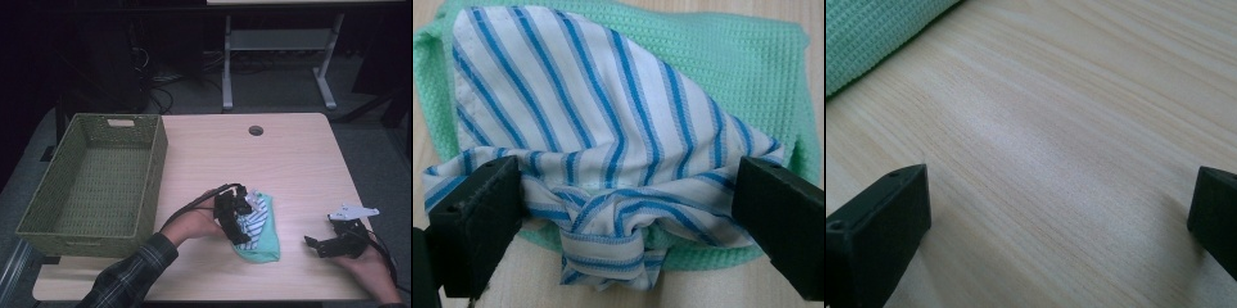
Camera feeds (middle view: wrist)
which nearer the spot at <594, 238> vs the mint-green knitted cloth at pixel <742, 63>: the spot at <594, 238>
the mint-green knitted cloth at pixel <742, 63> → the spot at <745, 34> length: 1.3cm
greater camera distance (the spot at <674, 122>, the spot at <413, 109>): the spot at <413, 109>
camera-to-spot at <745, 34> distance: 12.1cm
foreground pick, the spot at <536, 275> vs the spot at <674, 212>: the spot at <674, 212>
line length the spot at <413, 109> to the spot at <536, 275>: 10.0cm
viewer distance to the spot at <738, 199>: 9.1cm
